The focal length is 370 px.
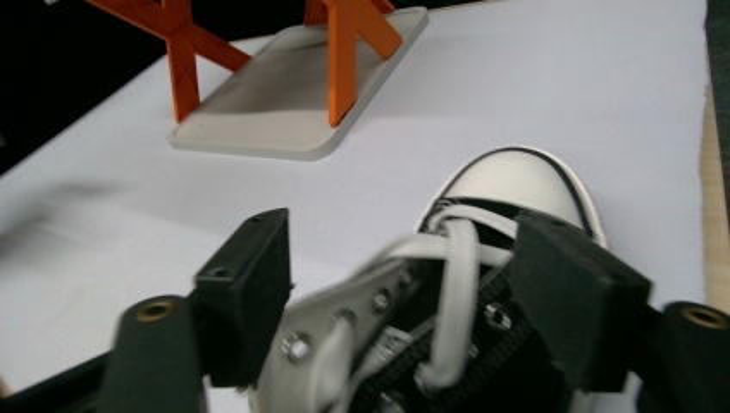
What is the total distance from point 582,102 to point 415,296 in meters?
0.203

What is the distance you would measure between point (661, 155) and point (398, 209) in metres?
0.155

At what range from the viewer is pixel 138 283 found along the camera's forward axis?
29.0cm

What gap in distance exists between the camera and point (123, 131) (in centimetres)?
52.2

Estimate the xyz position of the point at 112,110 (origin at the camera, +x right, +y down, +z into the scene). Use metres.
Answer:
(-0.405, -0.157, 0.599)

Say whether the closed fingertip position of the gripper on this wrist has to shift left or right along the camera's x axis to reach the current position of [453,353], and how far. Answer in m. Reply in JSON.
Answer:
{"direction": "right", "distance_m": 0.021}

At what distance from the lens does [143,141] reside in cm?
47.3

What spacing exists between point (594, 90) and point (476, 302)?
0.738 ft

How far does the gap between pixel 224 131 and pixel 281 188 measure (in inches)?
5.23

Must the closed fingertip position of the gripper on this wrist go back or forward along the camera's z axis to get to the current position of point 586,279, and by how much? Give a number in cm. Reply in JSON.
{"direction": "back", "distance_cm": 4.4}

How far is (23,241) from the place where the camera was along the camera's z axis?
15.76 inches

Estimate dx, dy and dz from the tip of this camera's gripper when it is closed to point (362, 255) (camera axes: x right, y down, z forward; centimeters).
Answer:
(-1.0, 2.2, 12.3)

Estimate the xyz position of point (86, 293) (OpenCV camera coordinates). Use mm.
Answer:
(-227, 70, 304)

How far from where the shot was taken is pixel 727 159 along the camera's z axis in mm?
200

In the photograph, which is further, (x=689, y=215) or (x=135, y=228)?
(x=135, y=228)

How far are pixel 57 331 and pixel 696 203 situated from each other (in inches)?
16.75

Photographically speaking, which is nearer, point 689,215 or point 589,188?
point 689,215

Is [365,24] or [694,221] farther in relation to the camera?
[365,24]

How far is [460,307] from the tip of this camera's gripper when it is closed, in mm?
31

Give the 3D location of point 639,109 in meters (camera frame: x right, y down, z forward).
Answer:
(0.178, -0.064, 0.239)

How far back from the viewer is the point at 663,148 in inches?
8.43

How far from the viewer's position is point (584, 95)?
0.868 feet

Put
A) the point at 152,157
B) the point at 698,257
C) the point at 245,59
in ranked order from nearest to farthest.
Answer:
the point at 698,257 → the point at 152,157 → the point at 245,59

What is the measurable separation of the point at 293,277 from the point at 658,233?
0.665 feet

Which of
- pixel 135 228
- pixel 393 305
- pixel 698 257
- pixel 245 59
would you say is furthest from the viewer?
pixel 245 59

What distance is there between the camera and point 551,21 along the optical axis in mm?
341

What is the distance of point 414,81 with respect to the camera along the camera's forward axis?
35.4cm
